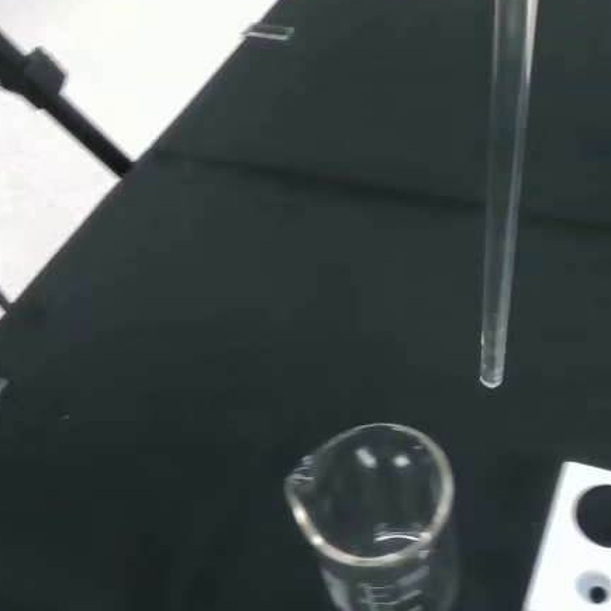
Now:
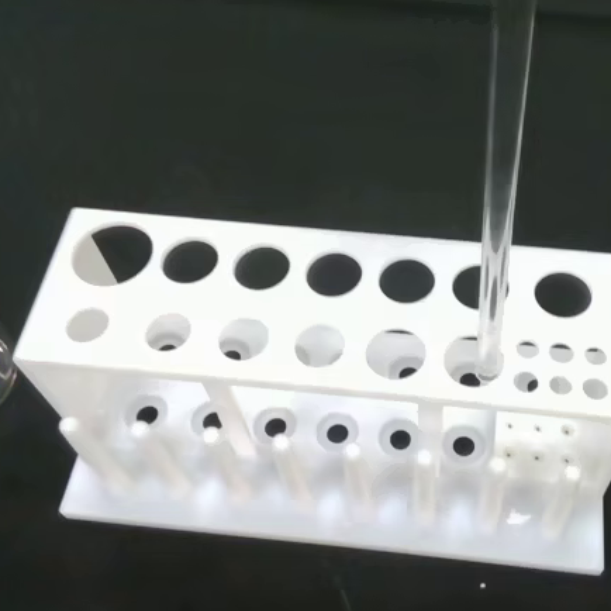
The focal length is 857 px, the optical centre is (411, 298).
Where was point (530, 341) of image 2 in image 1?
out of view
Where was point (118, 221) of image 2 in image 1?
[610, 481]
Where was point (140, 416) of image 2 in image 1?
out of view
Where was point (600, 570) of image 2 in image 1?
out of view
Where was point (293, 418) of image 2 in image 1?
out of view
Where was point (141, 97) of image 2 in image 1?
[557, 328]
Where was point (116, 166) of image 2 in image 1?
[537, 394]
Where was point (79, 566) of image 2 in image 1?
out of view
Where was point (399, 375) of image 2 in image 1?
out of view
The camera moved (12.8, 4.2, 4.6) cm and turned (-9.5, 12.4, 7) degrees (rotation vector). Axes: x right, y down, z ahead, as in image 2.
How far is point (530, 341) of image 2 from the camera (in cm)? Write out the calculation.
Match in image 1: out of view, so can't triangulate
Estimated depth ≈ 32.3 cm
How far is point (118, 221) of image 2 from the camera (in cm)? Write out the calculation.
Match in image 1: (610, 481)
Lens distortion: small
Without the rotation = (610, 481) rotated by (9.5, -12.4, -7) degrees = (430, 320)
Shift in x = 430 − 118 = 312 px
Pixels from centre = 430 − 411 = 19 px
Depth = (focal length × move right − pixels from centre × move ahead) / shift = (857 × 12.8 − 19 × 4.6) / 312 = (10969.6 − 87.4) / 312 = 10882.2 / 312 = 34.9 cm
